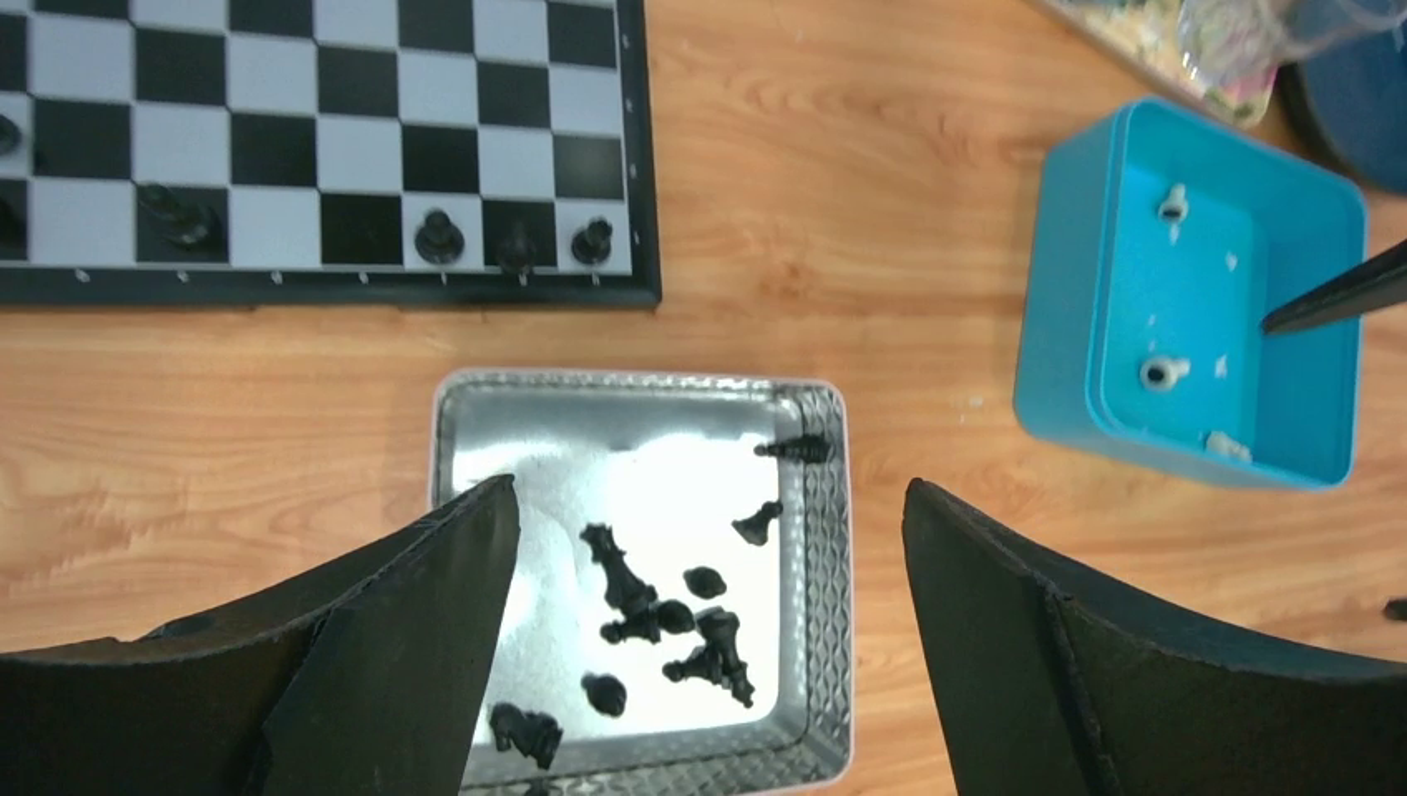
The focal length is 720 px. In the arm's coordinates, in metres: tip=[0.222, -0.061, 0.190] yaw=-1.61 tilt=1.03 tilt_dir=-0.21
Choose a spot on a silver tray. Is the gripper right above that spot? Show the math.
Silver tray: at (623, 446)
Where the gripper would land: (598, 486)
Error right in the image ≈ 0.011 m
Error up in the image ≈ 0.018 m
Image right, in the arm's axes = (cos(yaw), sin(yaw)) = (cos(-1.61), sin(-1.61)) = (-0.039, -0.999)
Image up, in the arm's axes = (-sin(yaw), cos(yaw)) = (0.999, -0.039)
Move = error right × image right + error up × image up = 0.011 × (-0.039, -0.999) + 0.018 × (0.999, -0.039) = (0.018, -0.012) m
Goal = tip + move = (0.222, -0.061) + (0.018, -0.012) = (0.240, -0.073) m
Distance to move = √(0.018² + (-0.012)²) = 0.022 m
Lined up (within 0.02 m)? 0.022 ≥ 0.02, so no
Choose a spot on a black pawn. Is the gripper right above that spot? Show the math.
Black pawn: at (437, 236)
Where the gripper would land: (598, 486)
Error right in the image ≈ -0.073 m
Error up in the image ≈ 0.102 m
Image right, in the arm's axes = (cos(yaw), sin(yaw)) = (cos(-1.61), sin(-1.61)) = (-0.039, -0.999)
Image up, in the arm's axes = (-sin(yaw), cos(yaw)) = (0.999, -0.039)
Move = error right × image right + error up × image up = -0.073 × (-0.039, -0.999) + 0.102 × (0.999, -0.039) = (0.105, 0.069) m
Goal = tip + move = (0.222, -0.061) + (0.105, 0.069) = (0.327, 0.008) m
Distance to move = √(0.105² + 0.069²) = 0.126 m
Lined up (within 0.02 m)? 0.126 ≥ 0.02, so no
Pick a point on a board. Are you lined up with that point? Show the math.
Board: at (324, 116)
Where the gripper would land: (598, 486)
Error right in the image ≈ -0.120 m
Error up in the image ≈ 0.148 m
Image right, in the arm's axes = (cos(yaw), sin(yaw)) = (cos(-1.61), sin(-1.61)) = (-0.039, -0.999)
Image up, in the arm's axes = (-sin(yaw), cos(yaw)) = (0.999, -0.039)
Move = error right × image right + error up × image up = -0.120 × (-0.039, -0.999) + 0.148 × (0.999, -0.039) = (0.153, 0.114) m
Goal = tip + move = (0.222, -0.061) + (0.153, 0.114) = (0.375, 0.053) m
Distance to move = √(0.153² + 0.114²) = 0.191 m
Lined up (within 0.02 m)? 0.191 ≥ 0.02, so no
